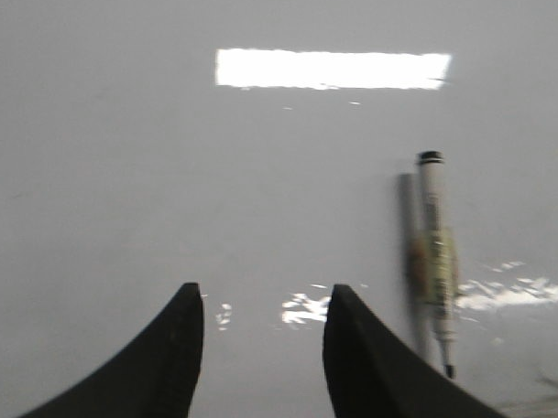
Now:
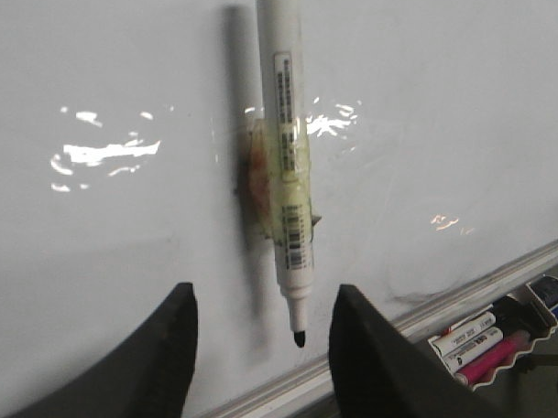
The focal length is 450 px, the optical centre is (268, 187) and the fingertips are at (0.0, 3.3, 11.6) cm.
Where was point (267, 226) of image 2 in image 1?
[426, 295]
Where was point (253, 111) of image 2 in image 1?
[417, 228]
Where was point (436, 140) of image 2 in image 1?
out of view
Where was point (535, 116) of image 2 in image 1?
out of view
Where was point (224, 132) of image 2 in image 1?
[399, 239]
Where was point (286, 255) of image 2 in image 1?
[436, 310]
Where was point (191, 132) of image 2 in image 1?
[378, 237]
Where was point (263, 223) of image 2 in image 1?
[425, 295]
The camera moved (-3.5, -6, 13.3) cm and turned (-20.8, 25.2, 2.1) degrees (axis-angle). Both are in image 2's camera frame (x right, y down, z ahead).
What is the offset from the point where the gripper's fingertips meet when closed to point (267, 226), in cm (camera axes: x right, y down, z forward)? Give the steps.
Same point in image 1: (426, 295)
Lens distortion: small
With the camera's turn undone = (426, 295) rotated by (20.8, -25.2, -2.1) degrees = (220, 124)
Shift in y = 124 − 226 = -102 px
Pixels from centre = 124 − 187 = -63 px
Depth = (focal length × move down − pixels from centre × move ahead) ÷ shift = (450 × (-6) − (-63) × 13.3) ÷ (-102) = (-2700 − (-837.9)) ÷ (-102) = -1862.1 ÷ (-102) = 18.3 cm
Right of the camera = (x − centre x) × depth ÷ focal length = (267 − 268) × 18.3 ÷ 450 = 0.0 cm
Down from the camera = (y − centre y) × depth ÷ focal length = (226 − 187) × 18.3 ÷ 450 = 1.6 cm
Offset = (right, down, depth) − fingertips = (0.0, 1.6, 18.3) − (0.0, 3.3, 11.6) = (0.0, -1.7, 6.7) cm
Would closing now pinch that exact spot? no
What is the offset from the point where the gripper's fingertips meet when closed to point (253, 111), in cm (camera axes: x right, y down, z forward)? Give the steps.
Same point in image 1: (417, 228)
Lens distortion: small
With the camera's turn undone = (417, 228) rotated by (20.8, -25.2, -2.1) degrees = (211, 59)
Shift in y = 59 − 111 = -52 px
Pixels from centre = 59 − 187 = -128 px
Depth = (focal length × move down − pixels from centre × move ahead) ÷ shift = (450 × (-6) − (-128) × 13.3) ÷ (-52) = (-2700 − (-1702.4)) ÷ (-52) = -997.6 ÷ (-52) = 19.2 cm
Right of the camera = (x − centre x) × depth ÷ focal length = (253 − 268) × 19.2 ÷ 450 = -0.6 cm
Down from the camera = (y − centre y) × depth ÷ focal length = (111 − 187) × 19.2 ÷ 450 = -3.2 cm
Offset = (right, down, depth) − fingertips = (-0.6, -3.2, 19.2) − (0.0, 3.3, 11.6) = (-0.6, -6.5, 7.6) cm
Would closing now pinch that exact spot? no
